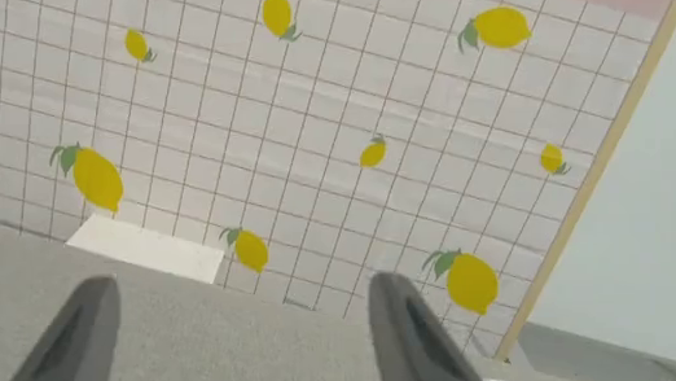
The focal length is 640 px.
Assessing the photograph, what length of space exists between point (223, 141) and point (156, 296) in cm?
53.8

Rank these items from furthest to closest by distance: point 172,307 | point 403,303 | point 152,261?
1. point 152,261
2. point 172,307
3. point 403,303

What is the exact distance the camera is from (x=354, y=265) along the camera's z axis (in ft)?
3.324

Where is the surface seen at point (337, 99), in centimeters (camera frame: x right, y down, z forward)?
(-0.4, -12.8, 92.6)

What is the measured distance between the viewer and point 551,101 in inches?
36.84

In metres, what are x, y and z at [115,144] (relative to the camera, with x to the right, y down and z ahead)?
(-0.337, -0.073, 0.940)

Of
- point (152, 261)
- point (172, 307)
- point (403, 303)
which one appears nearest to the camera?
point (403, 303)

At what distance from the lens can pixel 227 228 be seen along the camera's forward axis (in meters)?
0.991

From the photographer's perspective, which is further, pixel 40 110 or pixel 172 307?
pixel 40 110

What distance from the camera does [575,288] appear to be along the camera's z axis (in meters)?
1.247

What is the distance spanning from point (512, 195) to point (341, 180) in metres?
0.244

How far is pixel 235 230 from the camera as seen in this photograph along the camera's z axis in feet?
3.256

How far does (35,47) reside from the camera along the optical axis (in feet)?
2.906

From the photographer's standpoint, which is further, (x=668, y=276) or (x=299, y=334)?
(x=668, y=276)

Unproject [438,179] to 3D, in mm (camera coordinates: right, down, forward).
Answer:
(141, -15, 969)

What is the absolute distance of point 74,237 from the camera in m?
0.900

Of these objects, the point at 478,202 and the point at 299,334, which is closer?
the point at 299,334

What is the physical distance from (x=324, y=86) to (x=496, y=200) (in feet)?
0.988

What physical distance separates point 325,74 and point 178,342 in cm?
59.7

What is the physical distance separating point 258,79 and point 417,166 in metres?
0.261

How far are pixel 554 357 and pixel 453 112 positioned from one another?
61.7 cm

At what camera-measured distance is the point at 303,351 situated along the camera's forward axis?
0.415 m

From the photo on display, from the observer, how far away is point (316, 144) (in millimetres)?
947
